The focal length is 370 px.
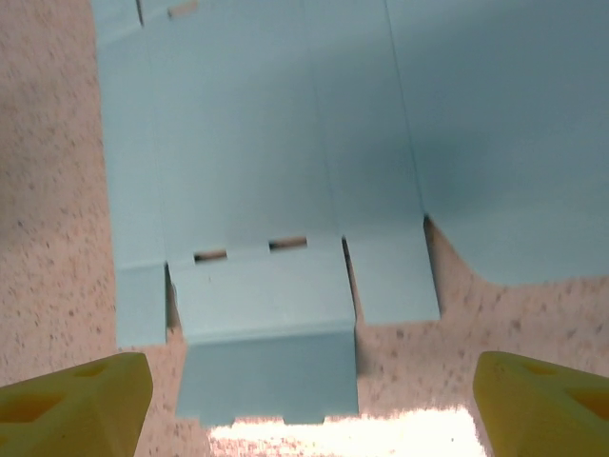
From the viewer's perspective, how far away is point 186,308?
0.211 meters

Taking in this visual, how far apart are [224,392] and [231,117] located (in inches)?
5.95

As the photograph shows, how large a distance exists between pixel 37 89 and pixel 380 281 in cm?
25.8

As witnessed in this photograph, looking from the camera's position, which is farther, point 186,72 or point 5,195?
point 5,195

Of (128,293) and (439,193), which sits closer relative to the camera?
(439,193)

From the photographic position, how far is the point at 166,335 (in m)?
0.214

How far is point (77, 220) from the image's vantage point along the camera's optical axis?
236 millimetres

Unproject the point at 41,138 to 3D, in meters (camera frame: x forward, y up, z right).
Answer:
(0.248, 0.063, -0.178)

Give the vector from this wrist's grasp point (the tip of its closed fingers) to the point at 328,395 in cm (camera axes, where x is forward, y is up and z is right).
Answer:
(9.3, -4.7, 1.0)

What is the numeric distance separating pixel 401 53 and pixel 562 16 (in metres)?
0.068

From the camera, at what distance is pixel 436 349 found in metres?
0.172

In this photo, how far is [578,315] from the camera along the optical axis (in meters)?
0.155

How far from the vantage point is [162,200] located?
0.714 ft

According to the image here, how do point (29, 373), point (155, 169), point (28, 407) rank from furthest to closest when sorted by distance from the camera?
point (29, 373), point (155, 169), point (28, 407)

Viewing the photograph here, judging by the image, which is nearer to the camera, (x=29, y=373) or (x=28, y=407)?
(x=28, y=407)

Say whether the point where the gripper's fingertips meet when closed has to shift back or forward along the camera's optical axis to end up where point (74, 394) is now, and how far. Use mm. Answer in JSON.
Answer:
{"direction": "back", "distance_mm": 24}

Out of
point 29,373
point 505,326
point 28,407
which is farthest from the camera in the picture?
point 29,373

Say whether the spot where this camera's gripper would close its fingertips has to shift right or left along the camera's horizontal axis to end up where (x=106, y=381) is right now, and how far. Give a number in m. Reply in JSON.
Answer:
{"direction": "left", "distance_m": 0.042}

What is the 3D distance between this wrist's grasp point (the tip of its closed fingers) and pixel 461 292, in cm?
10.3

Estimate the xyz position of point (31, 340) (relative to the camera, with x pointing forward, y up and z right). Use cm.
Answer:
(24.6, -7.2, -18.3)

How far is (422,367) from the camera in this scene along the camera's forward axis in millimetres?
173

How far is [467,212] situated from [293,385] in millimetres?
120

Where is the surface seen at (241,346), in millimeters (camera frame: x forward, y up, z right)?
(200, -61, -35)

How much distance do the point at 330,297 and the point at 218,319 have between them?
65mm

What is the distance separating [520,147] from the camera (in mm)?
163

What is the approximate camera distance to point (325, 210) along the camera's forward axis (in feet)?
0.619

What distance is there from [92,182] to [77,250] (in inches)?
1.77
